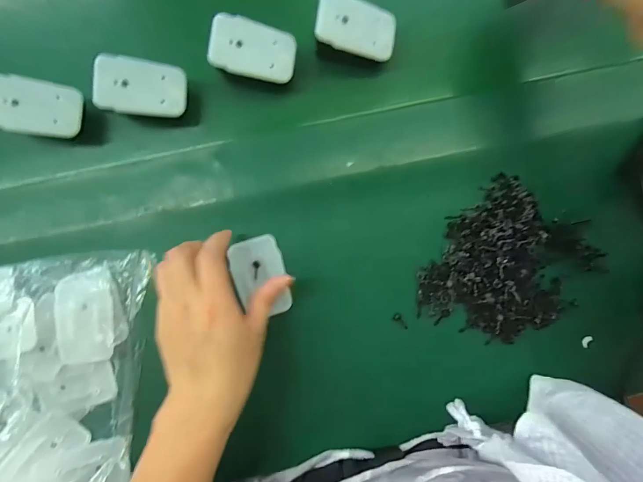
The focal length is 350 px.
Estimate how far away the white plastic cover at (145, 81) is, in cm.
28.5
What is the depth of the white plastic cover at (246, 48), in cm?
28.5
